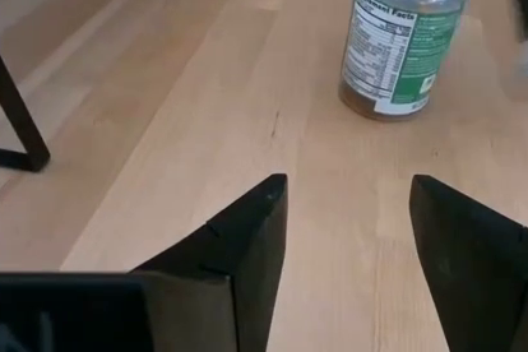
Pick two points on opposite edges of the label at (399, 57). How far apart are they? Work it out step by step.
Physical span ~ 5.6 cm
Edge pixels: (348, 45), (439, 67)
Span in the image = sqrt((439 - 348)**2 + (67 - 45)**2) = 94 px
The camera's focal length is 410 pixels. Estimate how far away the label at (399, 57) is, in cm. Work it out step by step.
Depth = focal length * physical span / span in the image = 410 * 5.6 / 94 = 24.4 cm
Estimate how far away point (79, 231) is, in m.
0.193
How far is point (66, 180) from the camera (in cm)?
21.3
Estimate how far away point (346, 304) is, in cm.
18.2
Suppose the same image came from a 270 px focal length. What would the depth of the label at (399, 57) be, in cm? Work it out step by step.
Depth = focal length * physical span / span in the image = 270 * 5.6 / 94 = 16.1 cm
